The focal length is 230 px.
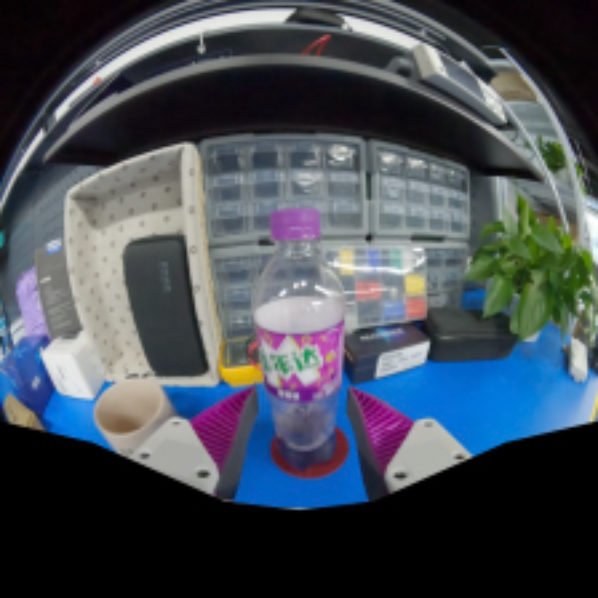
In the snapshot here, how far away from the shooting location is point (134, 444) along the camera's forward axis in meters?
0.131

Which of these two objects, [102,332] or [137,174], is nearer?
[137,174]

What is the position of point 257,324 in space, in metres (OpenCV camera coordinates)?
(-0.025, 0.016, 0.136)

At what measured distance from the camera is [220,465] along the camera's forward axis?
68 mm

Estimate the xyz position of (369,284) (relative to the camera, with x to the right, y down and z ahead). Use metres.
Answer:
(0.113, -0.022, 0.365)

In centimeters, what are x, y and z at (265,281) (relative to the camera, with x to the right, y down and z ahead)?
(-2.0, -0.9, 13.3)

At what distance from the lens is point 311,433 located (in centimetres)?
16.3

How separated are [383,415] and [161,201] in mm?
384

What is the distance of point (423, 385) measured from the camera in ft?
0.991

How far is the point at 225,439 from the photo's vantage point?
89mm

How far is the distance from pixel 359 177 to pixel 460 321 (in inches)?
12.07

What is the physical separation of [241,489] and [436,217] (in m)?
0.547

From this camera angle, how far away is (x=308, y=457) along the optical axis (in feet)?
0.596

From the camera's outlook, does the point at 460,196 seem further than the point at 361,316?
Yes

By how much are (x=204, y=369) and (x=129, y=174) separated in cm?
31.9

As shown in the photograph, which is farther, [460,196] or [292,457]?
[460,196]

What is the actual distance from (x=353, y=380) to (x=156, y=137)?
0.609 m

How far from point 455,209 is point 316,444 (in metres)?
0.511

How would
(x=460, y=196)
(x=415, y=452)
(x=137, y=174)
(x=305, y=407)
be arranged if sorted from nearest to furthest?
(x=415, y=452), (x=305, y=407), (x=137, y=174), (x=460, y=196)

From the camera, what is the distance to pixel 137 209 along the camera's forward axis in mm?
289

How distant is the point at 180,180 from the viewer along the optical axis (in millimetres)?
290

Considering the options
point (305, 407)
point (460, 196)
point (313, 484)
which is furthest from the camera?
point (460, 196)

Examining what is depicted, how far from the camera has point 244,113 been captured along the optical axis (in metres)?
0.322
